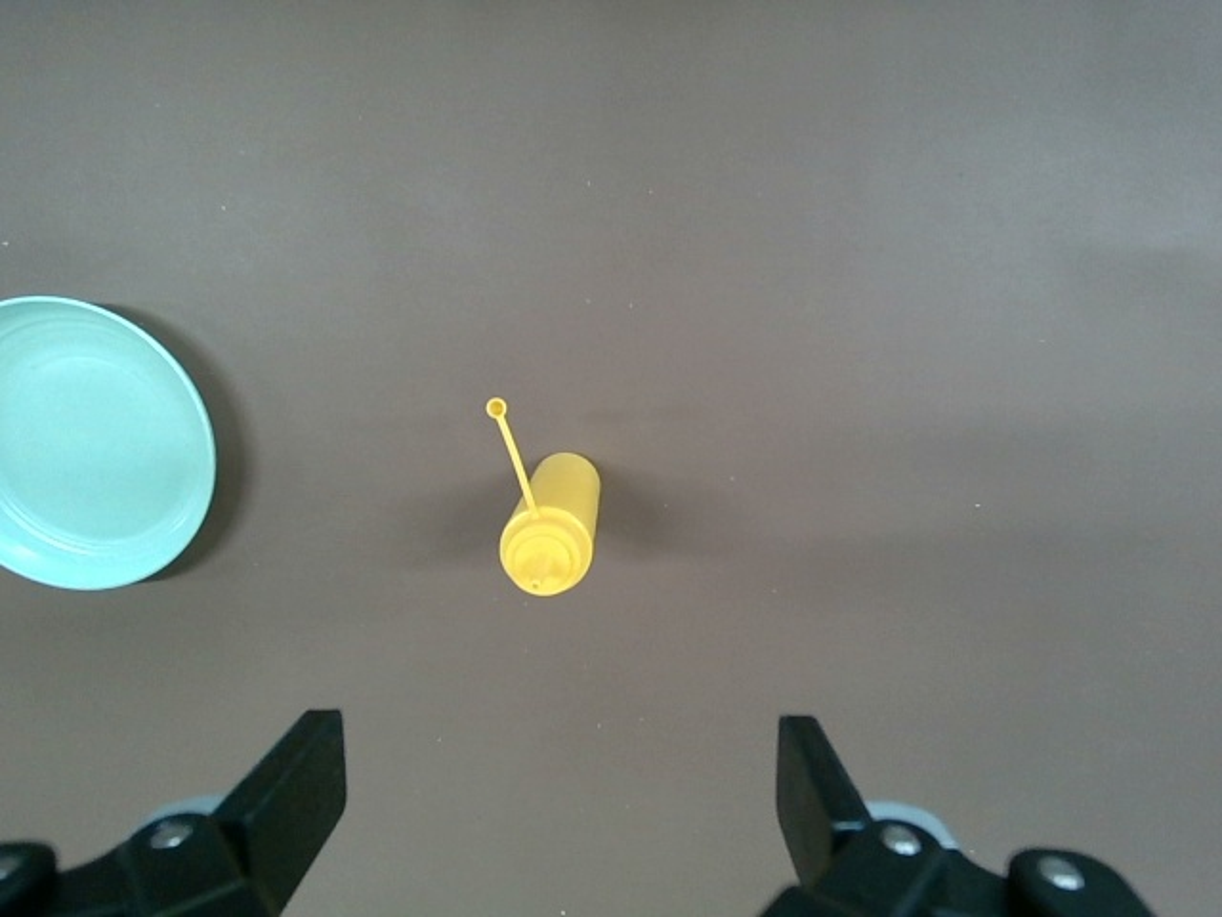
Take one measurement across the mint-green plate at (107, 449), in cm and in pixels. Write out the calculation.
True span ~ 19.0 cm
Edges: (107, 312), (107, 587)
Apparent span = 587 - 312 = 275 px
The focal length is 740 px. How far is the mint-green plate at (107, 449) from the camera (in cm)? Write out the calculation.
Depth = focal length * true span / apparent span = 740 * 19.0 / 275 = 51.1 cm
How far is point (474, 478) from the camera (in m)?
0.511
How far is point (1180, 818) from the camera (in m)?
0.558
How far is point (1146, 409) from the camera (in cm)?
49.4
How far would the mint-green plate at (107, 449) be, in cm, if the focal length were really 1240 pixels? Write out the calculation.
Depth = focal length * true span / apparent span = 1240 * 19.0 / 275 = 85.7 cm
